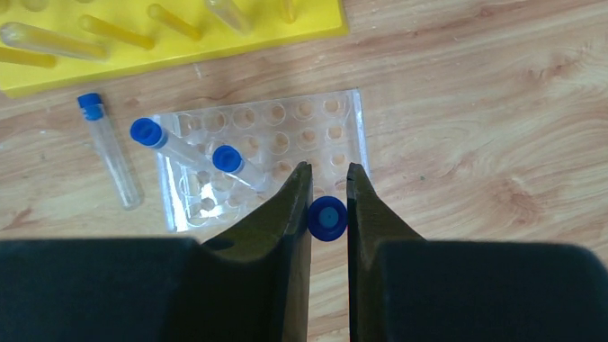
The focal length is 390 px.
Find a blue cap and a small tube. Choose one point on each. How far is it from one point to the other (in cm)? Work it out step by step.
Blue cap: at (226, 157), depth ≈ 19.6 cm
Small tube: at (90, 103), depth ≈ 25.7 cm
Gap in the image plane ≈ 11.5 cm
Depth gap = 25.7 − 19.6 = 6.1 cm
Straight-line distance = √(gap in the image plane² + depth gap²) = √(11.5² + 6.1²) = 13.0 cm
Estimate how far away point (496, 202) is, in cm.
29.2
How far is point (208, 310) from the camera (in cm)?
4.3
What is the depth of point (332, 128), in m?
0.280
